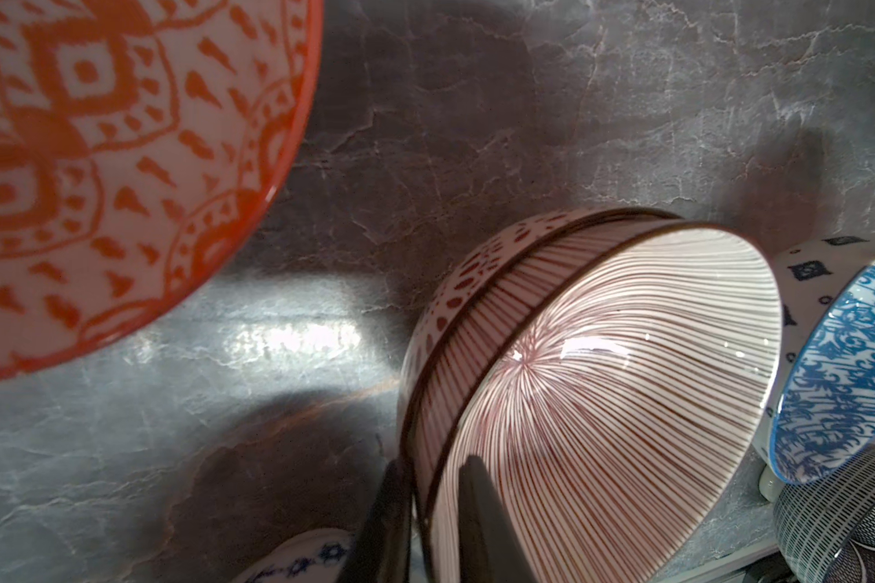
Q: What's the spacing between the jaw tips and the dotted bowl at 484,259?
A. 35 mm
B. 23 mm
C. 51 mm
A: C
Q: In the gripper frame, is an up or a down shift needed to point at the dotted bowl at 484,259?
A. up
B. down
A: A
